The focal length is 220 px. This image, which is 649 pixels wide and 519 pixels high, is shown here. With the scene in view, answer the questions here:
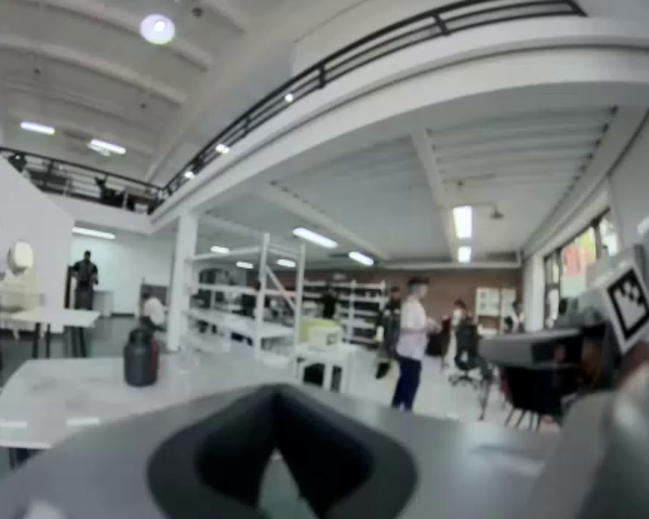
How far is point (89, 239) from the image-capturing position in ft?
12.271

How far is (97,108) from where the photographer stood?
371.1 centimetres

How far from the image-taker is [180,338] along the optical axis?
2853 mm

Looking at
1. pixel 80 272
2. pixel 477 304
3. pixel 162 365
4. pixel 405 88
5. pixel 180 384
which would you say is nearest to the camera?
pixel 180 384

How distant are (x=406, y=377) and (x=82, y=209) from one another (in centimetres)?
660.5

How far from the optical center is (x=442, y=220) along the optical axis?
10.847 feet

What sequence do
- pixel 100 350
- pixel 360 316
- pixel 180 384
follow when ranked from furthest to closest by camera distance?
pixel 360 316 > pixel 100 350 > pixel 180 384

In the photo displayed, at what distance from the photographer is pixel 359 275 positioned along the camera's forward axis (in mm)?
7467

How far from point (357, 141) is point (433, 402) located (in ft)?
11.433

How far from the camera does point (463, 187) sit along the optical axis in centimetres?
266.4

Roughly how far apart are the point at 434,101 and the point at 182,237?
3.552 m

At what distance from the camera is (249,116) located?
283.2 cm

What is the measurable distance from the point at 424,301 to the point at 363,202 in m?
4.304

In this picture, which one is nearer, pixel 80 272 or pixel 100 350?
pixel 100 350

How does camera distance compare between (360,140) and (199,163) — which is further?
(199,163)

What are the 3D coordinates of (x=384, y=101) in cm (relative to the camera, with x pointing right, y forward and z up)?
(47.2, 146.3, 112.4)

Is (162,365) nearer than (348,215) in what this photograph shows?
Yes

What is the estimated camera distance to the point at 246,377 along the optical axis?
0.898 meters

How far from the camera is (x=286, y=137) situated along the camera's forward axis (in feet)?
6.453

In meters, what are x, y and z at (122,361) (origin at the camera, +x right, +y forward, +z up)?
(-0.936, 0.716, -0.486)

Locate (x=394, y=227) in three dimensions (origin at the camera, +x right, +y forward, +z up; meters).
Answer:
(1.397, 4.475, 0.630)

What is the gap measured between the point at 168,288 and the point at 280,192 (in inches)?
198.49

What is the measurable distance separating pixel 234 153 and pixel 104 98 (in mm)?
5947
